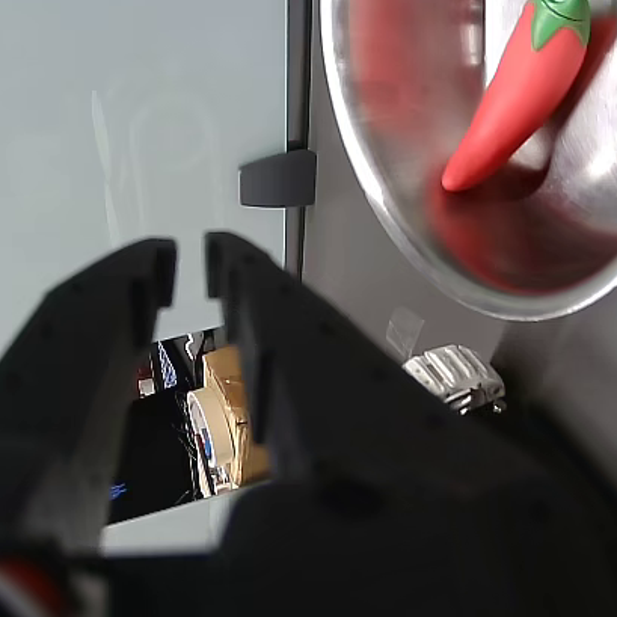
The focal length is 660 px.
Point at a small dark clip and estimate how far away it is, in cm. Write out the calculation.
Pixel: (276, 177)
Endpoints: (277, 154), (277, 207)
Apparent size = 207 - 154 = 53 px
Real size ≈ 4.8 cm
Distance = focal length × real size / apparent size = 660 × 4.8 / 53 = 59.8 cm
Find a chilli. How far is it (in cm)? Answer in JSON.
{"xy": [521, 77], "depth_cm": 26.6}
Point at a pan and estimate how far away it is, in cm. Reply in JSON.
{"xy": [374, 160], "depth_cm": 31.6}
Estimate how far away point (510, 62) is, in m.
0.267
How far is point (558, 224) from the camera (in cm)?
29.7
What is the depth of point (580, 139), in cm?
28.2
